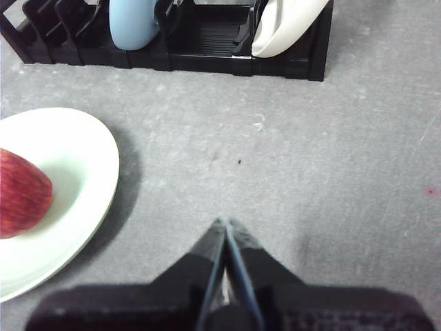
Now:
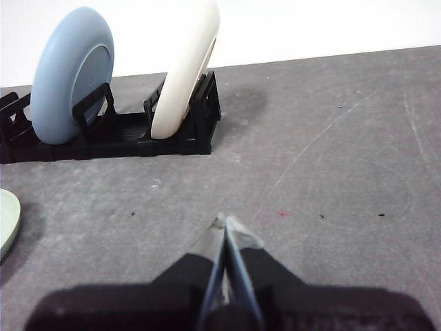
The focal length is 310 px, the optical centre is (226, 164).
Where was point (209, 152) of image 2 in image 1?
[321, 79]
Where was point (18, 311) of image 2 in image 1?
[140, 271]
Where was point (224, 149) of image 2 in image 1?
[342, 76]
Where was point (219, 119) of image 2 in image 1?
[329, 22]
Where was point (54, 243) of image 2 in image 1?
[158, 190]
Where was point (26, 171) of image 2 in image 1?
[101, 80]
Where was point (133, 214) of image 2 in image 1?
[240, 162]
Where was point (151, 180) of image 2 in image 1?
[253, 114]
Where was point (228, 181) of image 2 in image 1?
[353, 130]
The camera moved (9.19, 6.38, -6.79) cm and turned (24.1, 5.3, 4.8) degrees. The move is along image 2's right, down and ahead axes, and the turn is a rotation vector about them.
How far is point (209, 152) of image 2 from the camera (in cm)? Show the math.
Same point in image 1: (321, 79)
Lens distortion: small
Corrected for the turn = (321, 79) rotated by (-24.1, -5.3, -4.8) degrees = (286, 206)
Disparity in x = 286 - 209 = 77 px
Pixels from centre = 286 - 226 = 60 px
Depth = (focal length * move right - pixels from centre * move ahead) / disparity = (310 * 9.19 - 60 * (-6.79)) / 77 = (2848.9 - (-407.4)) / 77 = 3256.3 / 77 = 42.3 cm
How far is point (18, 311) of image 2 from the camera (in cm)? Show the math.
Same point in image 1: (140, 271)
Lens distortion: small
Corrected for the turn = (140, 271) rotated by (-24.1, -5.3, -4.8) degrees = (95, 475)
Disparity in y = 475 - 311 = 164 px
Pixels from centre = 475 - 164 = 311 px
Depth = (focal length * move down - pixels from centre * move ahead) / disparity = (310 * 6.38 - 311 * (-6.79)) / 164 = (1977.8 - (-2111.69)) / 164 = 4089.49 / 164 = 24.9 cm
